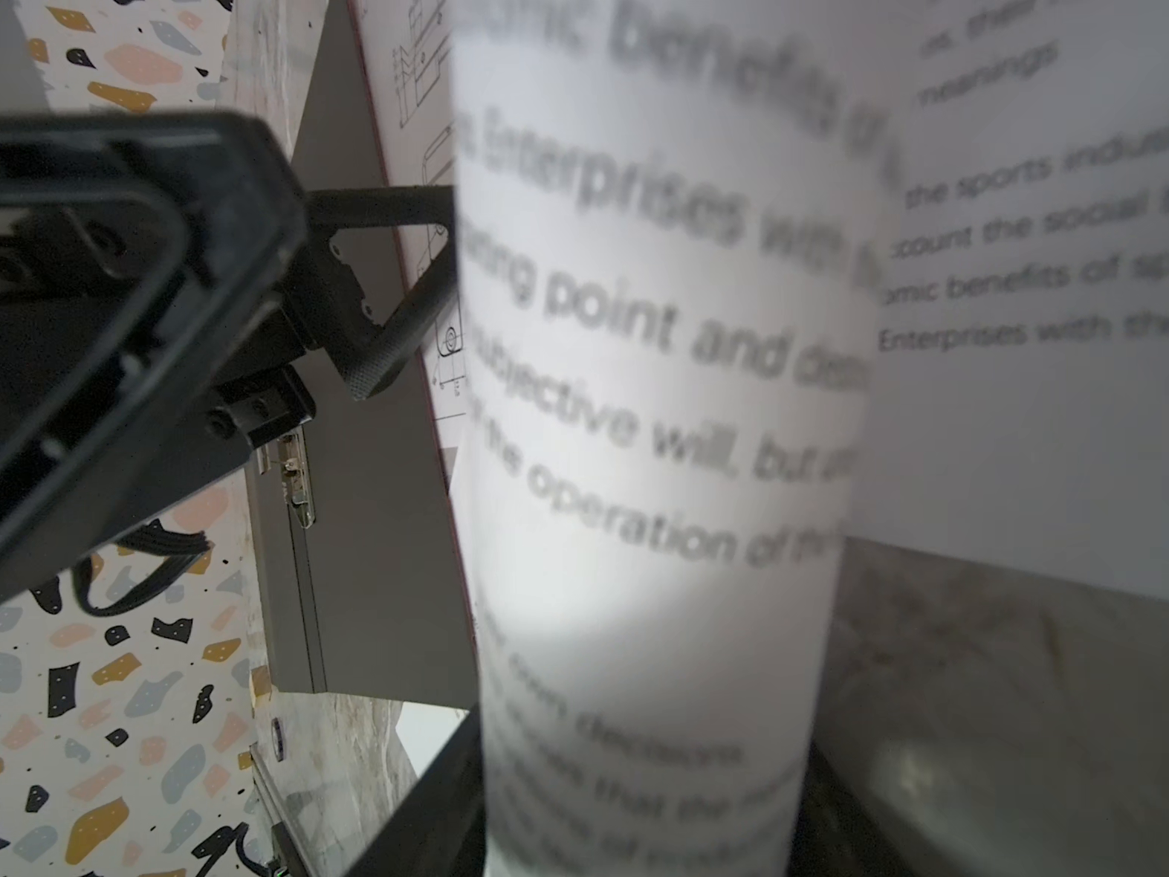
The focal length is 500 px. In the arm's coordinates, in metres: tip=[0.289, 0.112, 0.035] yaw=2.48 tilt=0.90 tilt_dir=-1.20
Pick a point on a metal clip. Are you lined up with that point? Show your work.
Metal clip: pixel (288, 487)
Spot straight below the gripper: (688, 686)
Error right in the picture: about -0.356 m
Error up in the picture: about 0.006 m
Picture right, in the arm's axes = (cos(yaw), sin(yaw)) = (cos(2.48), sin(2.48)) = (-0.789, 0.614)
Picture up, in the arm's axes = (-sin(yaw), cos(yaw)) = (-0.614, -0.789)
Move = error right * picture right + error up * picture up = -0.356 * (-0.789, 0.614) + 0.006 * (-0.614, -0.789) = (0.277, -0.223) m
New position = tip + move = (0.289, 0.112) + (0.277, -0.223) = (0.566, -0.111) m
Length of the move = sqrt(0.277^2 + (-0.223)^2) = 0.356 m
Lined up (within 0.02 m)? 0.356 >= 0.02, so no
